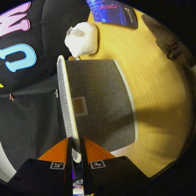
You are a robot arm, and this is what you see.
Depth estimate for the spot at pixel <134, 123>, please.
20.7 cm
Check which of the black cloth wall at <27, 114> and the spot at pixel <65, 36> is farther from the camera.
the black cloth wall at <27, 114>
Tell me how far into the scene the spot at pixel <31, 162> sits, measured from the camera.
4.5 cm
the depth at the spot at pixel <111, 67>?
22.6 cm
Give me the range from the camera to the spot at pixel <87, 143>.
11.5 cm
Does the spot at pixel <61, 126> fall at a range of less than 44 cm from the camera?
no
